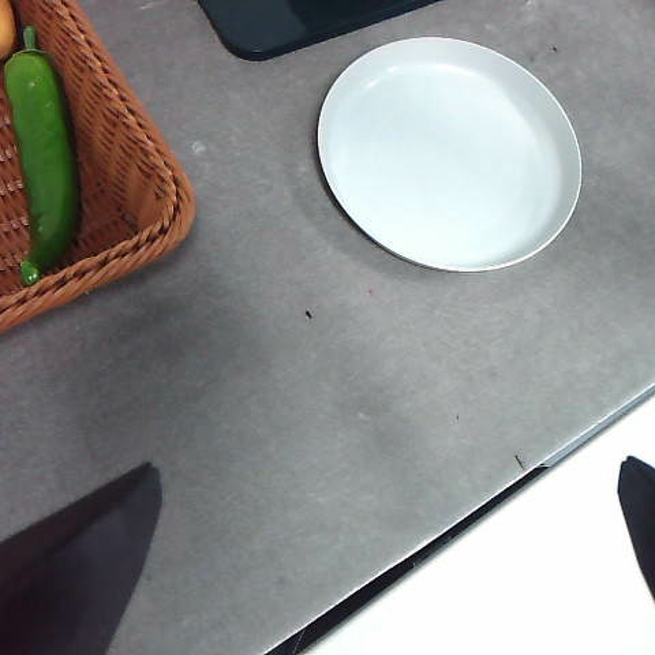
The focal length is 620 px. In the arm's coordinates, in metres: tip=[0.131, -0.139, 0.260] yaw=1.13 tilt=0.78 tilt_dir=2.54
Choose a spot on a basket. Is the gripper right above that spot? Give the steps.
Basket: pixel (123, 150)
Where the gripper would land: (328, 556)
Offset right in the picture: about -0.124 m
Offset up in the picture: about 0.210 m
Picture right, in the arm's axes = (cos(yaw), sin(yaw)) = (cos(1.13), sin(1.13)) = (0.427, 0.904)
Picture up, in the arm's axes = (-sin(yaw), cos(yaw)) = (-0.904, 0.427)
Move = offset right * picture right + offset up * picture up = -0.124 * (0.427, 0.904) + 0.210 * (-0.904, 0.427) = (-0.243, -0.022) m
Goal = tip + move = (0.131, -0.139) + (-0.243, -0.022) = (-0.112, -0.161) m
Length of the move = sqrt((-0.243)^2 + (-0.022)^2) = 0.244 m
Lined up (within 0.02 m)? 0.244 >= 0.02, so no
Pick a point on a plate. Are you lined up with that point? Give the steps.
Plate: pixel (450, 150)
Where the gripper would land: (328, 556)
Offset right in the picture: about 0.079 m
Offset up in the picture: about 0.272 m
Picture right, in the arm's axes = (cos(yaw), sin(yaw)) = (cos(1.13), sin(1.13)) = (0.427, 0.904)
Picture up, in the arm's axes = (-sin(yaw), cos(yaw)) = (-0.904, 0.427)
Move = offset right * picture right + offset up * picture up = 0.079 * (0.427, 0.904) + 0.272 * (-0.904, 0.427) = (-0.212, 0.188) m
Goal = tip + move = (0.131, -0.139) + (-0.212, 0.188) = (-0.081, 0.049) m
Length of the move = sqrt((-0.212)^2 + 0.188^2) = 0.283 m
Lined up (within 0.02 m)? 0.283 >= 0.02, so no
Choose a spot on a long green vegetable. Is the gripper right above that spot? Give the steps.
Long green vegetable: pixel (48, 150)
Where the gripper would land: (328, 556)
Offset right in the picture: about -0.169 m
Offset up in the picture: about 0.215 m
Picture right, in the arm's axes = (cos(yaw), sin(yaw)) = (cos(1.13), sin(1.13)) = (0.427, 0.904)
Picture up, in the arm's axes = (-sin(yaw), cos(yaw)) = (-0.904, 0.427)
Move = offset right * picture right + offset up * picture up = -0.169 * (0.427, 0.904) + 0.215 * (-0.904, 0.427) = (-0.267, -0.061) m
Goal = tip + move = (0.131, -0.139) + (-0.267, -0.061) = (-0.136, -0.200) m
Length of the move = sqrt((-0.267)^2 + (-0.061)^2) = 0.274 m
Lined up (within 0.02 m)? 0.274 >= 0.02, so no
